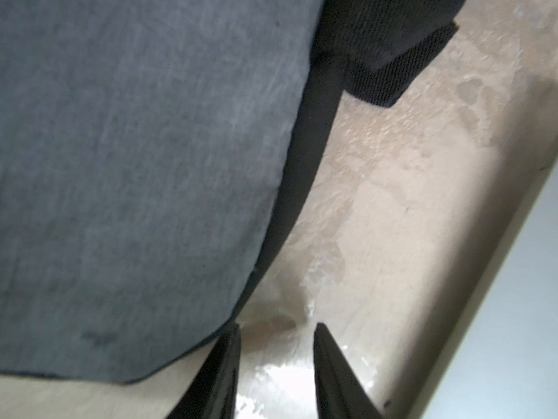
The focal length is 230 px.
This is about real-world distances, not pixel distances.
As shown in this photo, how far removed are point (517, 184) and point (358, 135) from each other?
3.68 inches

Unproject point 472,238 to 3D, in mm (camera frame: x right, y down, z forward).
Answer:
(98, 14, 118)

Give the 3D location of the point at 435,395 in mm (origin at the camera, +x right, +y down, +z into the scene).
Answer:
(69, 77, 105)

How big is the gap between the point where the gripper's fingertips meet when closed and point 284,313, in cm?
0.9

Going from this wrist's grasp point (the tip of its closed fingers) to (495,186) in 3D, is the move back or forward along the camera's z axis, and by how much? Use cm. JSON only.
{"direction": "forward", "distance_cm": 2.4}

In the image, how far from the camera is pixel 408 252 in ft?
0.369

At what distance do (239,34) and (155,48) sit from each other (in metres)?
0.026

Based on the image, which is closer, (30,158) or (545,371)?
(30,158)

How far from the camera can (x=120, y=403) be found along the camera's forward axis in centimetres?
9.3

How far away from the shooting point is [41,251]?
0.067 metres

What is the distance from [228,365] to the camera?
0.079 m

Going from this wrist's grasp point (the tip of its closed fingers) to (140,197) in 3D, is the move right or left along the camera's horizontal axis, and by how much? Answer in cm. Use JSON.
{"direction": "left", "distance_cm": 4.4}

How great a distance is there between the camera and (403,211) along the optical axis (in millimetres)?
112

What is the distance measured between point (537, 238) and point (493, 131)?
0.179 feet

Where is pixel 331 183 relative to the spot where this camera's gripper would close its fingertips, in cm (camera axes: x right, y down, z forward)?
(2.3, -5.9, 1.0)

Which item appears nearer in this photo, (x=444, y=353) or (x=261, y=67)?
(x=261, y=67)

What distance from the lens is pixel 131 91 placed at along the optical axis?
7.1 cm

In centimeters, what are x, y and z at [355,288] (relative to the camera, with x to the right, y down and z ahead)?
(3.5, 3.4, 10.8)

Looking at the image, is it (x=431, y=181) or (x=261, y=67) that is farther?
(x=431, y=181)

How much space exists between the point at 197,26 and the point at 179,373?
0.119 metres

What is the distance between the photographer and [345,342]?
0.106m

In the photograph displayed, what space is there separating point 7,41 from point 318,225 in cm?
11.3

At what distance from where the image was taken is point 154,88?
0.236 feet

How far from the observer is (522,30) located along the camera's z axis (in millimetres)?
124

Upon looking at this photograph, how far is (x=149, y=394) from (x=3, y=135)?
9.6 cm
